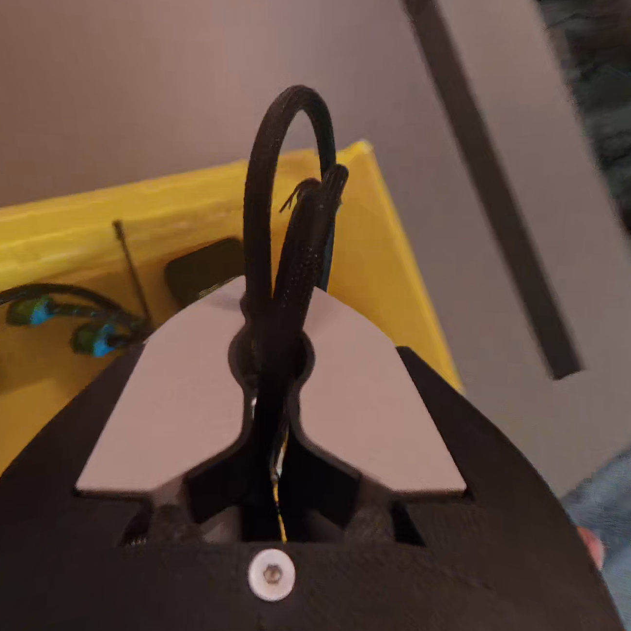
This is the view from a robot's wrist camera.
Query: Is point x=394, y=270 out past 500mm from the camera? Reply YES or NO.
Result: NO
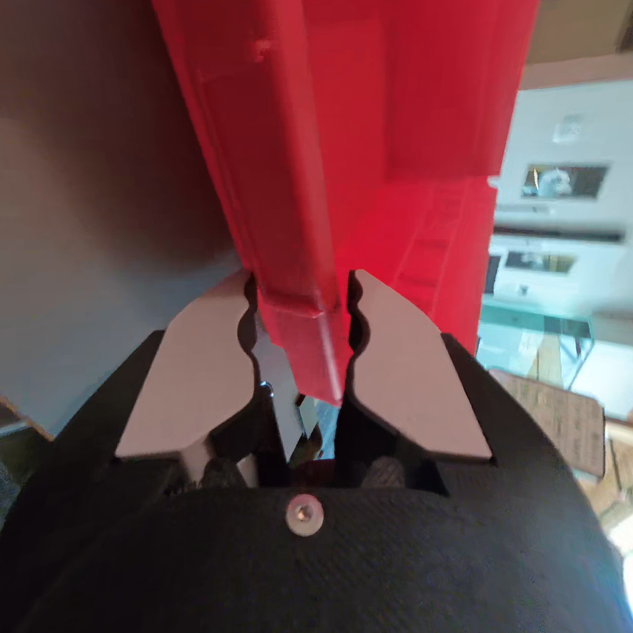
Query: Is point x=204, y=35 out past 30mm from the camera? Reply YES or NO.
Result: YES
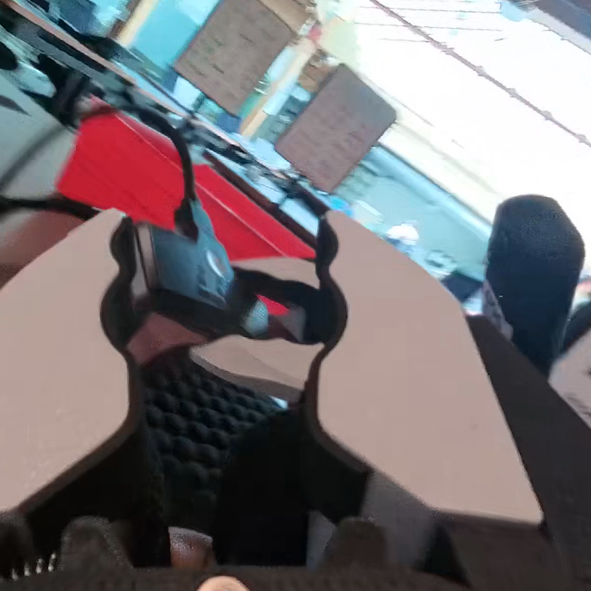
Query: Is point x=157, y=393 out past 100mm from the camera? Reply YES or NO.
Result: YES
